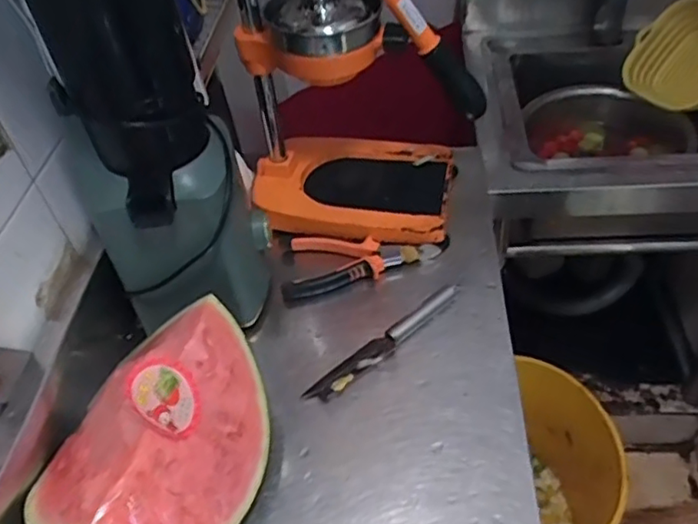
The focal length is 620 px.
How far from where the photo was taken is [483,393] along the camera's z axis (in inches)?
23.72

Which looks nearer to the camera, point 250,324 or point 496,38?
point 250,324

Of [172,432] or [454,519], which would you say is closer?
[172,432]

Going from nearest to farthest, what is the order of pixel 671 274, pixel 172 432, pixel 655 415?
pixel 172 432 → pixel 671 274 → pixel 655 415

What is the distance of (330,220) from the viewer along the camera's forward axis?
758 mm

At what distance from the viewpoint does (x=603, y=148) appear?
1054 mm

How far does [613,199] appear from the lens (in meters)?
0.841

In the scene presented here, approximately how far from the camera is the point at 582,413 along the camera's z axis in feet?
3.772

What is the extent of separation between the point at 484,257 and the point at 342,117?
0.296m

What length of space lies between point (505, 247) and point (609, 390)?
1.733 feet

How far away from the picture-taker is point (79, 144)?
550 millimetres

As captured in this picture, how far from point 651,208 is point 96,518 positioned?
77.8cm

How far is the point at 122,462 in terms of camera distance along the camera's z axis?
44.0cm

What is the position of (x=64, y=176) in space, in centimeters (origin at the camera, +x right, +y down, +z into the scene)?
(-29.0, -8.7, 63.0)

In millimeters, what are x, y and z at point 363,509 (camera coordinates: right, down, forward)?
(13, 213, 531)

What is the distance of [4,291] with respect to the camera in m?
0.544

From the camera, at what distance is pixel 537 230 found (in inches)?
38.21

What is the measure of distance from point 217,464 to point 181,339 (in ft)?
0.344

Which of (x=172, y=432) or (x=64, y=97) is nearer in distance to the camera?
(x=172, y=432)

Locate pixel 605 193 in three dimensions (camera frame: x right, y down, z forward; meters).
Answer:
(0.349, -0.094, 0.840)

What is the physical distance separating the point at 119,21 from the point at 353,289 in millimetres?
376

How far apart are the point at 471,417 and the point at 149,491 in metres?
0.297

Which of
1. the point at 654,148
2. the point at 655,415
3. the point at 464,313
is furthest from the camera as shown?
the point at 655,415
